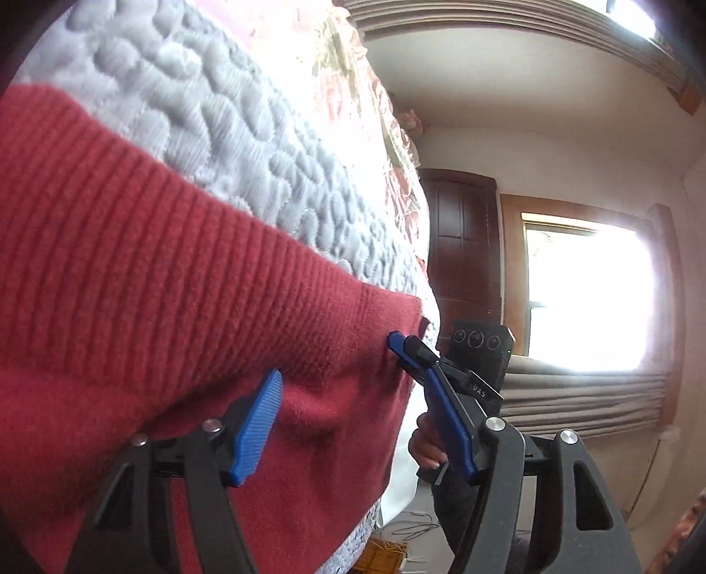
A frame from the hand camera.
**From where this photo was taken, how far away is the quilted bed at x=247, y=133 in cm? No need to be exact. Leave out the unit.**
10

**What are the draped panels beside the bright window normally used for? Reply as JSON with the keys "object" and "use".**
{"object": "curtains", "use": "covering a window to block light and give privacy"}

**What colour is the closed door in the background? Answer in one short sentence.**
The door is dark brown.

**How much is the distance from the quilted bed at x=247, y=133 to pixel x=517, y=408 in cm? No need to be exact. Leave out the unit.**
159

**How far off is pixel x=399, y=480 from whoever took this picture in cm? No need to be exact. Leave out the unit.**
72

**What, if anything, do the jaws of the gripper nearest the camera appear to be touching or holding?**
A piece of fabric

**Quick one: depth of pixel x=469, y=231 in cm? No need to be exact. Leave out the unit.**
143

